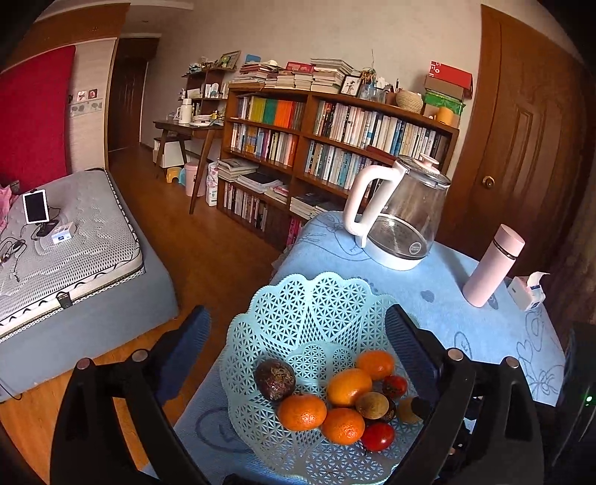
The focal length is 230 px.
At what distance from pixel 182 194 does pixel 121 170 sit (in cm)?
156.9

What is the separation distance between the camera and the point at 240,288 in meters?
1.279

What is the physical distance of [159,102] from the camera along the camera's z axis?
9.830 ft

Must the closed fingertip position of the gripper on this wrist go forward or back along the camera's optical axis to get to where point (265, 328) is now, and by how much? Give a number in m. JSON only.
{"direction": "forward", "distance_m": 0.079}

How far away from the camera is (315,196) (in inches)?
58.80

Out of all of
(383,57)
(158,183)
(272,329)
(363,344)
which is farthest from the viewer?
(158,183)

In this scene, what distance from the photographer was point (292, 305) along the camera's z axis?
0.235 metres

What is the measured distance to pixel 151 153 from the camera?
3.386m

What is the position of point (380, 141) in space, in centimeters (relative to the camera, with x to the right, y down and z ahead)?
(43.7, -52.9, 103.7)

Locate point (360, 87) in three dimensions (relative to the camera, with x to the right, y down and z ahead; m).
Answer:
(0.342, -0.833, 0.974)

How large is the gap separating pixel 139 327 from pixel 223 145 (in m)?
1.502

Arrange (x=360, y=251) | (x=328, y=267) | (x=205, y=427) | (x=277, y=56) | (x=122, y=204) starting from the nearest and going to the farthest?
1. (x=205, y=427)
2. (x=328, y=267)
3. (x=360, y=251)
4. (x=122, y=204)
5. (x=277, y=56)

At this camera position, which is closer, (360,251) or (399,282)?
(399,282)

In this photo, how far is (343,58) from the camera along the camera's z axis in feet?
3.625

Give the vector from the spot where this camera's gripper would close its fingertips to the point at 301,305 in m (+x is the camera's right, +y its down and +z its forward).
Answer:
(0.006, 0.031, 0.109)

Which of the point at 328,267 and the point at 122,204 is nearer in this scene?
the point at 328,267

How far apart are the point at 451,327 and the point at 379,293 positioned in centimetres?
14.0

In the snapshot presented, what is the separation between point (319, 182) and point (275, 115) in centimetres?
61.4

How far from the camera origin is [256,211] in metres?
1.757

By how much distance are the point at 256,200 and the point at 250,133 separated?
536 millimetres

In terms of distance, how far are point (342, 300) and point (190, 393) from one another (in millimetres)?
834

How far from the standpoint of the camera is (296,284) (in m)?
0.233

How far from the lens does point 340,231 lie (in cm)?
45.1

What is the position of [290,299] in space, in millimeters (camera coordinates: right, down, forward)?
(-5, 57, 233)

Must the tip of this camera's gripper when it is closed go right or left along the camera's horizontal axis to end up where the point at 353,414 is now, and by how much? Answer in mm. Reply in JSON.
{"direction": "right", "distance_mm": 48}

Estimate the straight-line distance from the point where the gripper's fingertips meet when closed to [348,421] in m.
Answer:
0.116

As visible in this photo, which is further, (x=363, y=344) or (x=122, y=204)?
(x=122, y=204)
